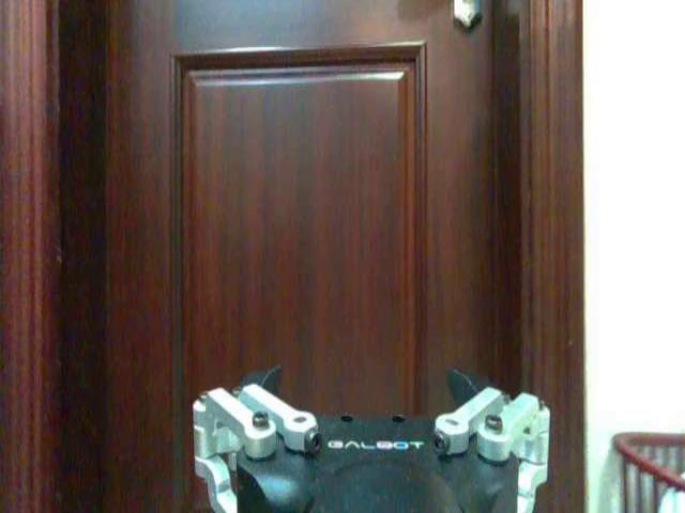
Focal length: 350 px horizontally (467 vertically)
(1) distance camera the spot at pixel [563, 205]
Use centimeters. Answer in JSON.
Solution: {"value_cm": 47}
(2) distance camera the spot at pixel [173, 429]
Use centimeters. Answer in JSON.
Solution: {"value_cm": 61}
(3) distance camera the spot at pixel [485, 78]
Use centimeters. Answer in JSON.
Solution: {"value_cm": 59}
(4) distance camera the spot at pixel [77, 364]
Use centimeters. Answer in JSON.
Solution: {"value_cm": 55}
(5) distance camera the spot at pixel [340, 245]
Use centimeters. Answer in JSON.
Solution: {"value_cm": 60}
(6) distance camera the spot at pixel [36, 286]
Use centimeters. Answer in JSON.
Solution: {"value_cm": 51}
